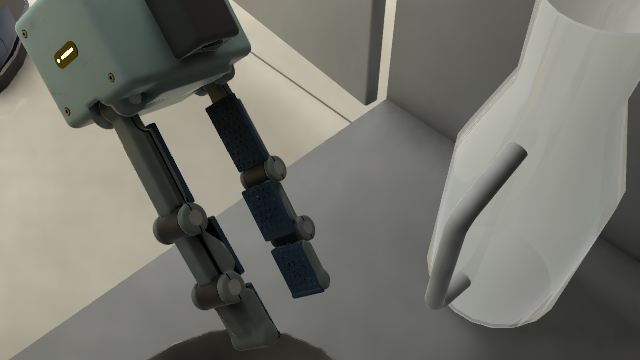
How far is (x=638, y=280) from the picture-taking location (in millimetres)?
431

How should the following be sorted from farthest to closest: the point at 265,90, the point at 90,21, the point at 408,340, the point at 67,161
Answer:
the point at 265,90 → the point at 67,161 → the point at 408,340 → the point at 90,21

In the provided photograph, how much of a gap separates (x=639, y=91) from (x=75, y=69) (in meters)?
0.338

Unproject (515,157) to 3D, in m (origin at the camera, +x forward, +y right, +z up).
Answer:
(0.282, 0.098, 0.011)

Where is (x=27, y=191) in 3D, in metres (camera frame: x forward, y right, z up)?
(0.623, -0.324, -0.013)

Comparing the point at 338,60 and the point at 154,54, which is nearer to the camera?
the point at 154,54

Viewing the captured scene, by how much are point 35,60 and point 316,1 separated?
34.0 cm

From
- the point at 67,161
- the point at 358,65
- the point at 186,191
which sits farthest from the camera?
the point at 67,161

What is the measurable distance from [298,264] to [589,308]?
23.2cm

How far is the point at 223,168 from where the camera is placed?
0.642m

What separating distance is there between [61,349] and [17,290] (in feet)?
0.591

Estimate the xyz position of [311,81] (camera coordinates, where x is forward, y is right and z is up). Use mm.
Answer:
(739, -11, 130)

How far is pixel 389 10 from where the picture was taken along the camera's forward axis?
843 mm

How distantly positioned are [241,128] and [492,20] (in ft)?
0.710

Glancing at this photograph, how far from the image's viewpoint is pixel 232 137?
0.335 m

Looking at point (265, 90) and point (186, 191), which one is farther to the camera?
point (265, 90)

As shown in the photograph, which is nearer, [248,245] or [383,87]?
[248,245]

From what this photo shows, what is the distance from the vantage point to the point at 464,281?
1.207ft

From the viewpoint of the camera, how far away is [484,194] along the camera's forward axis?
0.919ft

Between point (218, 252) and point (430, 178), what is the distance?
0.869 ft

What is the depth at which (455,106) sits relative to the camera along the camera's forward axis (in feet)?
1.637

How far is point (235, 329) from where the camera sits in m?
0.292

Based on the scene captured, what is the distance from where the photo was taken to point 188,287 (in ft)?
1.413
